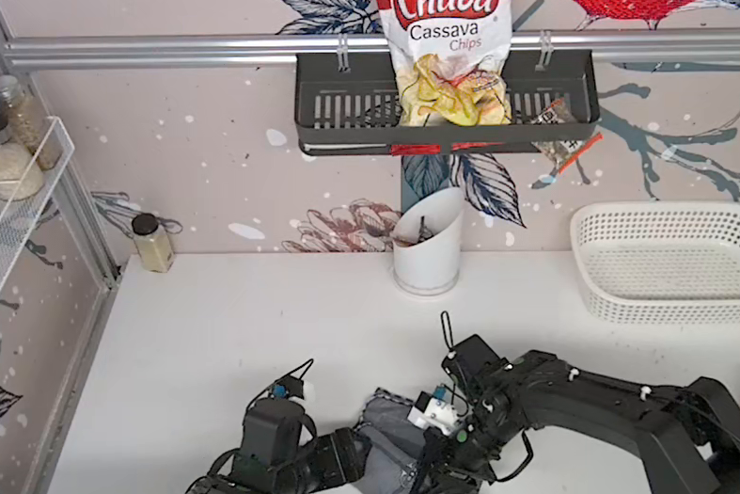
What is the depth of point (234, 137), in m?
1.098
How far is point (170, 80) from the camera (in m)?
1.025
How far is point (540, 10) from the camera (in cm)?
95.3
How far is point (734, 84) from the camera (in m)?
1.042
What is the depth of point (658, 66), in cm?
102.1
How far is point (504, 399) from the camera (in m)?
0.757
